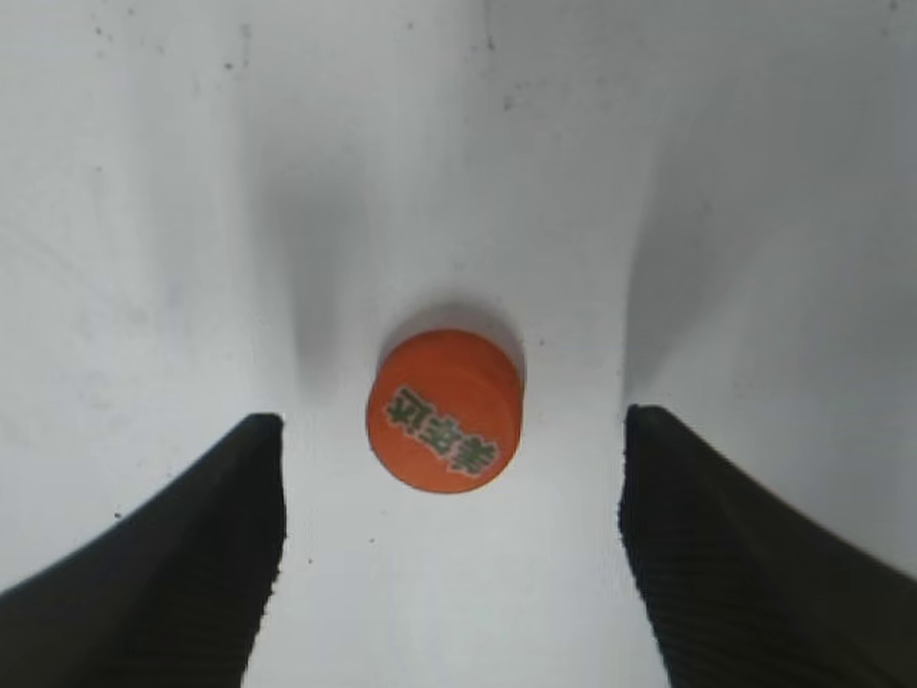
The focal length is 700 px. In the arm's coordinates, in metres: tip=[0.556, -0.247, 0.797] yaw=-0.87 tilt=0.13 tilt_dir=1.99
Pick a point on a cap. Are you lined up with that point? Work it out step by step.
Cap: at (446, 410)
Going straight down, the gripper lands at: (458, 447)
Gap right in the image ≈ -0.003 m
Gap up in the image ≈ 0.008 m
Image right, in the arm's axes = (cos(yaw), sin(yaw)) = (cos(-0.87), sin(-0.87)) = (0.645, -0.764)
Image up, in the arm's axes = (-sin(yaw), cos(yaw)) = (0.764, 0.645)
Move = gap right × image right + gap up × image up = -0.003 × (0.645, -0.764) + 0.008 × (0.764, 0.645) = (0.004, 0.007) m
Target = tip + move = (0.556, -0.247) + (0.004, 0.007) = (0.560, -0.240) m
Length of the move = √(0.004² + 0.007²) = 0.008 m
Lined up (within 0.02 m)? 0.008 < 0.02, so yes
